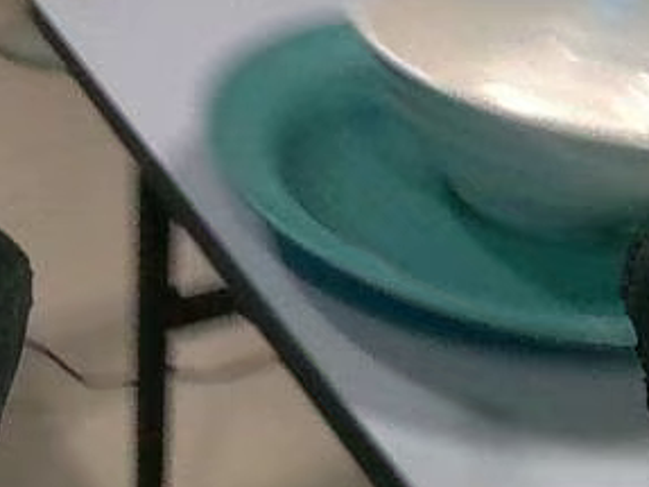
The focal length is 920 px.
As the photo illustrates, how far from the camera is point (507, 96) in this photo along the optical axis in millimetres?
351

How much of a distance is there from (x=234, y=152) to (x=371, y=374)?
0.091 m

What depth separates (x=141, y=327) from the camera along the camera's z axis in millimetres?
663

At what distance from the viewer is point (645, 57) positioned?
355mm

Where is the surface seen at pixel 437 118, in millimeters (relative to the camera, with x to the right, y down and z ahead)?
(35, -39, 288)

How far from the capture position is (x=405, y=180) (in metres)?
0.344

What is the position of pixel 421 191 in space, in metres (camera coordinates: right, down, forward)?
(0.035, -0.019, 0.340)

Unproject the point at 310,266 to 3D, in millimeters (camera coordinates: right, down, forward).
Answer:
(-5, 7, 307)

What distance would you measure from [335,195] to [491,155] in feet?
0.213

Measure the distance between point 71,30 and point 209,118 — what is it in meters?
0.177

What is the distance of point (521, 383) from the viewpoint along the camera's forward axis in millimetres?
280

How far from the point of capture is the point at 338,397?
0.879 feet

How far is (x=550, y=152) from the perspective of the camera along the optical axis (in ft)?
0.893

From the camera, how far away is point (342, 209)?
32.3 centimetres

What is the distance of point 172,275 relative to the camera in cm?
63.7
